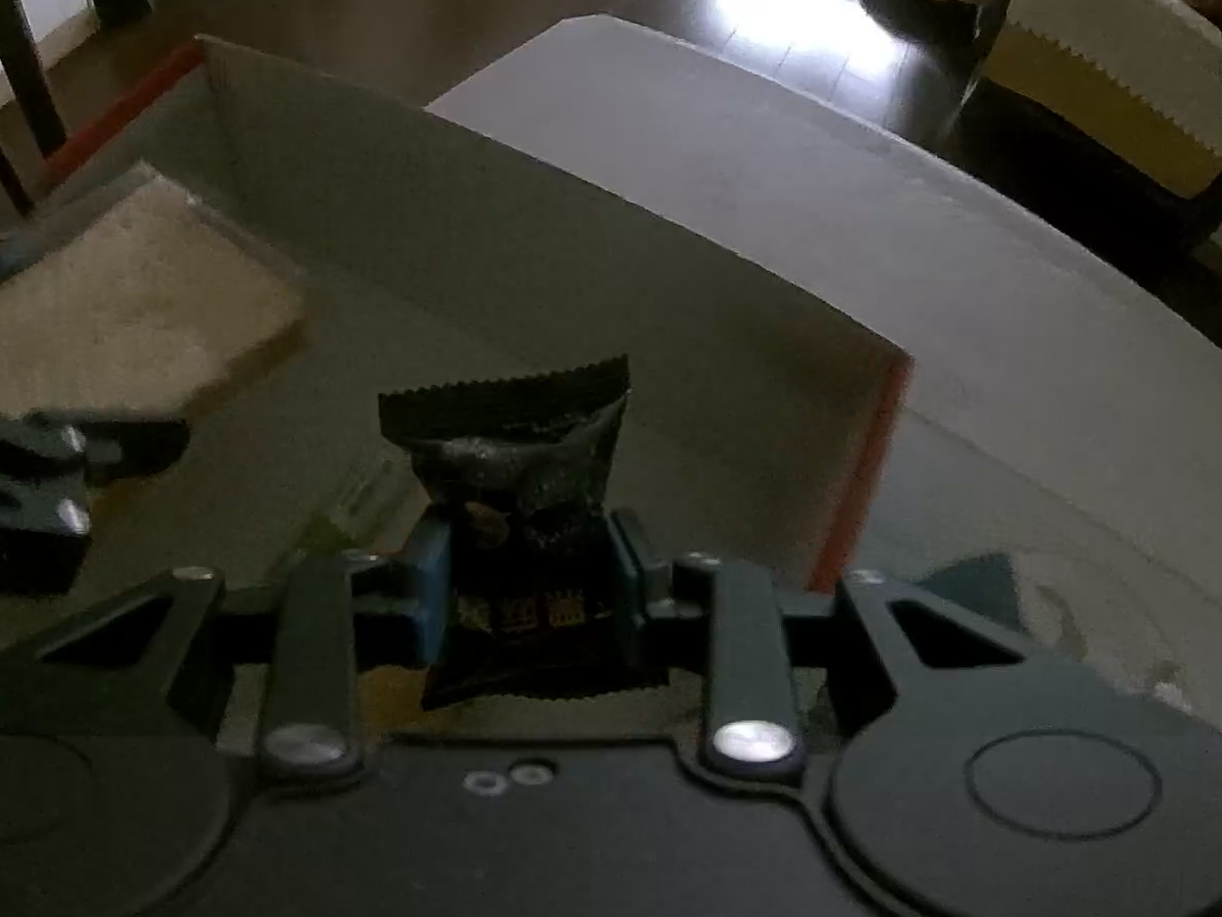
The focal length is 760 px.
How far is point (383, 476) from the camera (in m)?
0.28
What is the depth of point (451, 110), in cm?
39.9
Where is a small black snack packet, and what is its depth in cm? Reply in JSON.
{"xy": [511, 459], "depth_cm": 12.9}
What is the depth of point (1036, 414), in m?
0.32
